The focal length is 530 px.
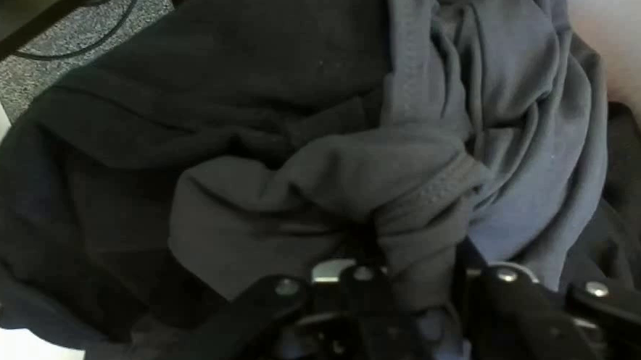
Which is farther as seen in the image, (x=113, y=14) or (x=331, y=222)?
(x=113, y=14)

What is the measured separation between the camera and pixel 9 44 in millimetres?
309

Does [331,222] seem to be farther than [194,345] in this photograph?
Yes

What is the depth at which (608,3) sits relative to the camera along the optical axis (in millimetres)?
273

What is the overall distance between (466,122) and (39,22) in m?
0.267

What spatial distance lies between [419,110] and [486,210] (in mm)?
36

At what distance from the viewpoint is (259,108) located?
16.1cm

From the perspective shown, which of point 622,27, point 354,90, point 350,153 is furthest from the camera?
point 622,27

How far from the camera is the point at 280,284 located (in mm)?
121

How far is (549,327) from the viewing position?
0.100 m

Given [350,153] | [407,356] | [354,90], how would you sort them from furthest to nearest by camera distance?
[354,90] > [350,153] > [407,356]

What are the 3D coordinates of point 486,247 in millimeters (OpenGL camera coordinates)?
(50, -20, -161)

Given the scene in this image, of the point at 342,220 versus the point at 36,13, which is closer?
the point at 342,220

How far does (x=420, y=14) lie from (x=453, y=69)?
19mm

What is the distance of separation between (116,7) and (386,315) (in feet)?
4.077

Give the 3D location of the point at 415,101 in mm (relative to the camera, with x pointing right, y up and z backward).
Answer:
(27, 22, -150)

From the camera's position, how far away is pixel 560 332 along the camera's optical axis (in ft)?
0.324

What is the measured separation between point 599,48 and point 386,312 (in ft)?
0.859

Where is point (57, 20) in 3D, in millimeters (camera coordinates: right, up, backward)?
(-156, 95, -313)

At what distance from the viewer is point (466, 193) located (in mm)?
139

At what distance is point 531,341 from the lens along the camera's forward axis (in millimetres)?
98

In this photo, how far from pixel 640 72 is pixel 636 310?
215 millimetres

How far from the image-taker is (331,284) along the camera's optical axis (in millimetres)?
125
